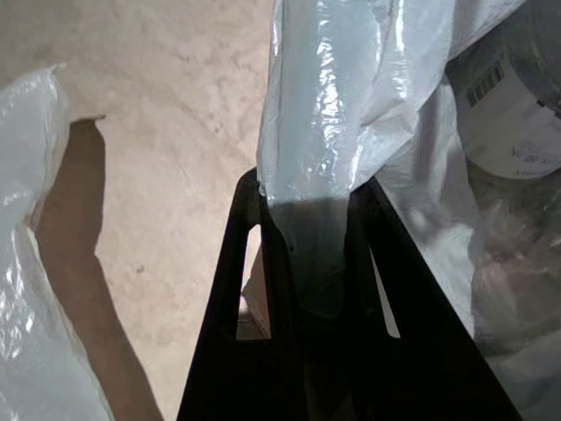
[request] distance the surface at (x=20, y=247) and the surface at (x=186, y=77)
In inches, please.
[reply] About 9.6in.
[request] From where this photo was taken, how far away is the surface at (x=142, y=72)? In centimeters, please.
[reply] About 49.6cm.
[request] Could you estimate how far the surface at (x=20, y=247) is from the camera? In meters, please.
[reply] About 0.309m.
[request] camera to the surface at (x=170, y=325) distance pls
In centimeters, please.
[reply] About 43.4cm.
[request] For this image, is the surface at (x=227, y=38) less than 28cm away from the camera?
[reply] No.
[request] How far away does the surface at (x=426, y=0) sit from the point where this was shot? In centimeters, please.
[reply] About 11.5cm.
